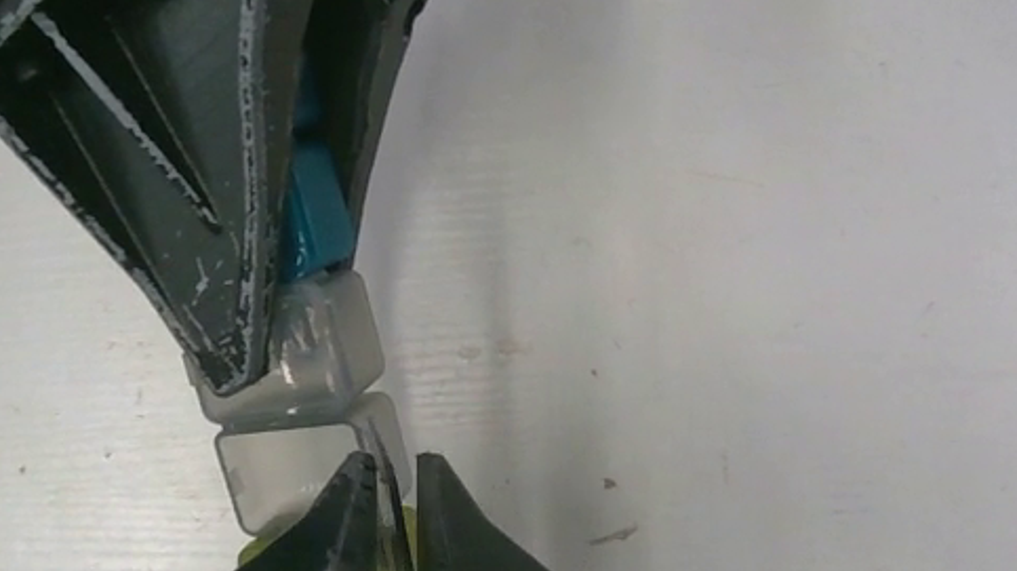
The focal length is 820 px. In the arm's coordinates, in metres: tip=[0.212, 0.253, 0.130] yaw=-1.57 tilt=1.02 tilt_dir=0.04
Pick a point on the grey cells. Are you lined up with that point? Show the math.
Grey cells: at (283, 468)
Where the gripper would land if it went straight down: (419, 479)
Error right in the picture ≈ -0.026 m
Error up in the picture ≈ 0.001 m
Picture right, in the arm's axes = (cos(yaw), sin(yaw)) = (cos(-1.57), sin(-1.57)) = (0.001, -1.000)
Picture up, in the arm's axes = (-sin(yaw), cos(yaw)) = (1.000, 0.001)
Move = error right · picture right + error up · picture up = -0.026 · (0.001, -1.000) + 0.001 · (1.000, 0.001) = (0.001, 0.026) m
New position = tip + move = (0.212, 0.253) + (0.001, 0.026) = (0.213, 0.279) m
Distance to move = √(0.001² + 0.026²) = 0.026 m
Lined up (within 0.02 m)? 0.026 ≥ 0.02, so no
